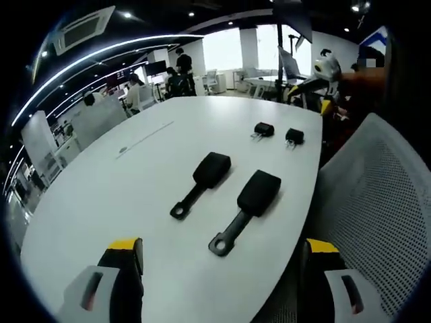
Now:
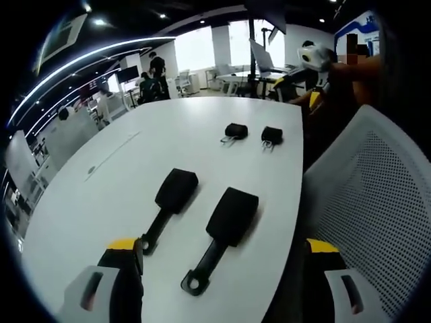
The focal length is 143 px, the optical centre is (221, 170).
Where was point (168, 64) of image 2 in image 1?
[196, 62]
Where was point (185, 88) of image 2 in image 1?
[212, 87]
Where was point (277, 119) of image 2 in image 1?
[300, 123]
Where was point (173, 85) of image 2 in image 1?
[200, 83]
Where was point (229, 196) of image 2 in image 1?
[258, 176]
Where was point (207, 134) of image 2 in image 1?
[238, 129]
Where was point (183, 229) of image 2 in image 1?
[215, 201]
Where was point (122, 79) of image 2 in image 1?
[149, 72]
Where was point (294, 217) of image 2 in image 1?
[308, 202]
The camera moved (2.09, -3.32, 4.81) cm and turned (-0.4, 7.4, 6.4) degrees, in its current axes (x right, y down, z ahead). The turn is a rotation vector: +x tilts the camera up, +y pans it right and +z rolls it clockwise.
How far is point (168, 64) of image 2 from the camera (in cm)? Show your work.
In image 1: (196, 62)
Lens distortion: too large to triangulate
Estimated depth ≈ 353.7 cm
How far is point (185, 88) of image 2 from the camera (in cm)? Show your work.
In image 1: (212, 87)
Lens distortion: too large to triangulate
Estimated depth ≈ 361.7 cm
